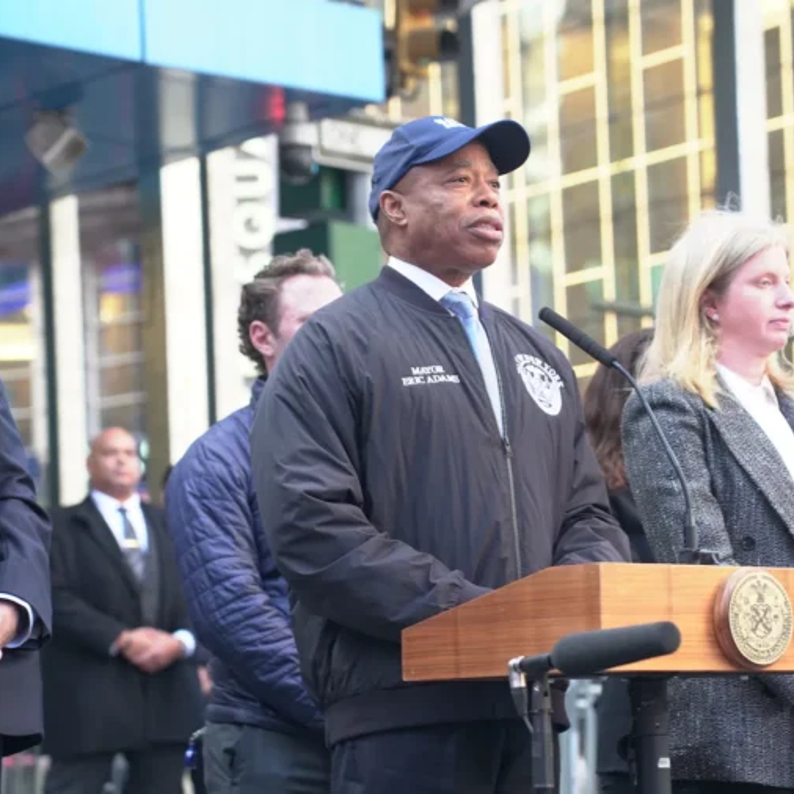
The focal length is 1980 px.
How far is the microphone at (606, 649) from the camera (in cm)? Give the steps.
Edges: (510, 665), (681, 641)
Actual size across the line of sight ≈ 25.4 cm
Size in the image = sqrt((681 - 510)^2 + (665 - 641)^2) = 173 px
Distance = focal length * actual size / size in the image = 1980 * 25.4 / 173 = 290.7 cm
